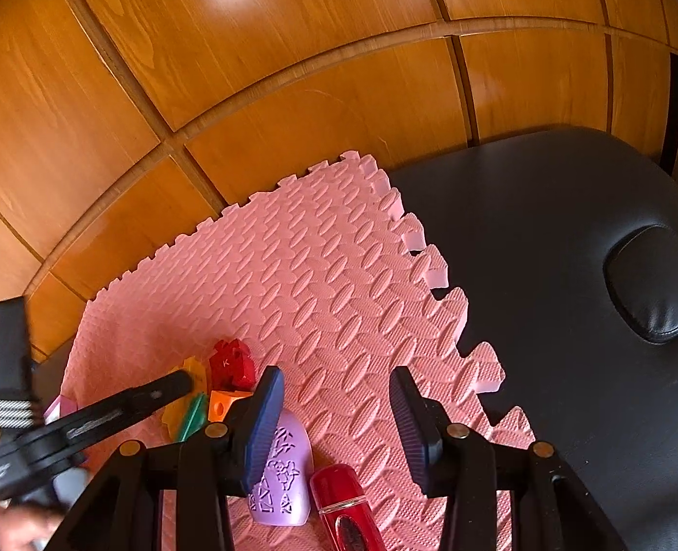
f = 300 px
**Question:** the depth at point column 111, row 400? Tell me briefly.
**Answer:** The range from the camera to point column 111, row 400 is 11.7 cm.

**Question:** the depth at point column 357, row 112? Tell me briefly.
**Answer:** The range from the camera to point column 357, row 112 is 34.3 cm.

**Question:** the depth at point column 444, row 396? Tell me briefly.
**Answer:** The range from the camera to point column 444, row 396 is 15.5 cm.

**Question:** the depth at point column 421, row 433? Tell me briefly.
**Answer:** The range from the camera to point column 421, row 433 is 7.4 cm.

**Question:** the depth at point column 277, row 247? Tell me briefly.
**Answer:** The range from the camera to point column 277, row 247 is 29.7 cm.

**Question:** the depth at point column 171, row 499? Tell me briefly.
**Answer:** The range from the camera to point column 171, row 499 is 15.8 cm.

